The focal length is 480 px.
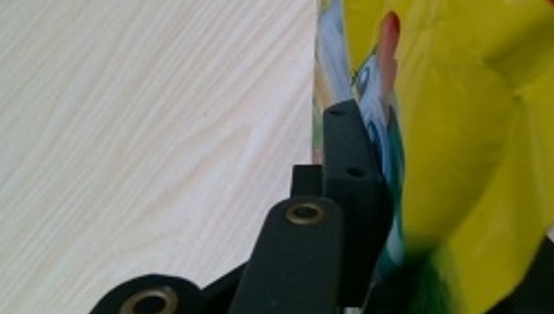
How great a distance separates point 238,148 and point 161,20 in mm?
113

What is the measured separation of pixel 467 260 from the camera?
60mm

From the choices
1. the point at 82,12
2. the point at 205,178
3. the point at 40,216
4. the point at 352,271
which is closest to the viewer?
the point at 352,271

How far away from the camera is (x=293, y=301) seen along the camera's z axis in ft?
0.20

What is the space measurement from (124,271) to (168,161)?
0.05 meters

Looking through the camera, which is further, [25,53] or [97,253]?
[25,53]

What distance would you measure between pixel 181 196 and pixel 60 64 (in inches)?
5.71

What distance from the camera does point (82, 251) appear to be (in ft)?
0.79

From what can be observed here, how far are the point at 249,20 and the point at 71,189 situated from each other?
128 millimetres

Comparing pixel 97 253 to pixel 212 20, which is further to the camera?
pixel 212 20

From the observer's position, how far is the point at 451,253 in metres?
0.06

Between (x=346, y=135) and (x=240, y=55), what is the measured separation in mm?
162

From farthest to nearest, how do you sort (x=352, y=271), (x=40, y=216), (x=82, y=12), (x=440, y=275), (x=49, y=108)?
1. (x=82, y=12)
2. (x=49, y=108)
3. (x=40, y=216)
4. (x=352, y=271)
5. (x=440, y=275)

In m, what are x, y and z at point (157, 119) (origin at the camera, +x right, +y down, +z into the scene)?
(-0.061, -0.020, 0.258)

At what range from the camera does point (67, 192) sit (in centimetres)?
26.2

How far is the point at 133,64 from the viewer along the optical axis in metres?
0.29

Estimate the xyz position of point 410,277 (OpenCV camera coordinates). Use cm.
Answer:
(2.1, 1.9, 7.3)

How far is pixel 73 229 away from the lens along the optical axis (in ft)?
0.81

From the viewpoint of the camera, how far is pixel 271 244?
7.1 centimetres

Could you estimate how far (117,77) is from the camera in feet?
0.94

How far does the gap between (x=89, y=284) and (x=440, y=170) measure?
0.683ft

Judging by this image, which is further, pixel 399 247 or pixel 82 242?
pixel 82 242

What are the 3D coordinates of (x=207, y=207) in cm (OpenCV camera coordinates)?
(-3.0, 2.3, 22.1)
